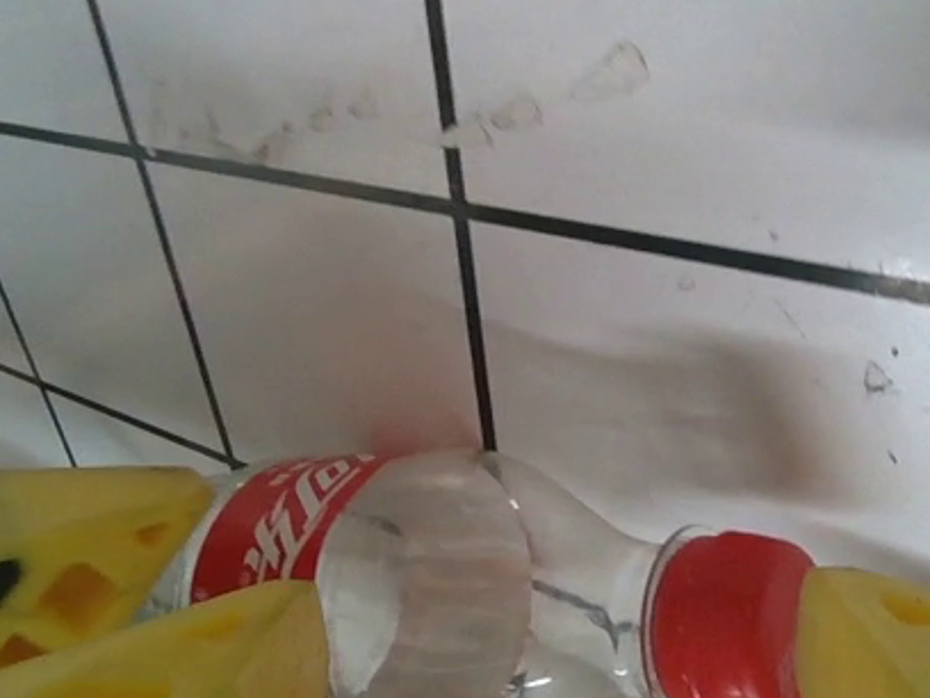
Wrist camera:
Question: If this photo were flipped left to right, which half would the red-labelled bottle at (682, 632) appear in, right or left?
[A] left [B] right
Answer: A

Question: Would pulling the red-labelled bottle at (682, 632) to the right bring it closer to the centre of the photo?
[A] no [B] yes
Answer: A

